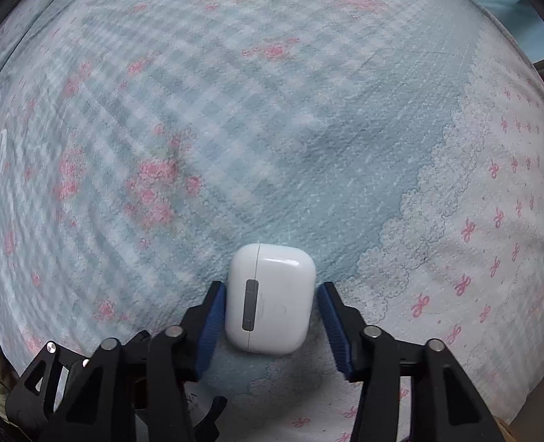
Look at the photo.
### Distance from camera to the point at [127, 323]: does it exceed 5.5 cm? (yes/no)
Yes.

### Distance from camera to the point at [273, 132]: does it exceed 4.9 cm? (yes/no)
Yes.

### Distance from camera to the point at [186, 287]: does it exceed 20 cm? (yes/no)
No.

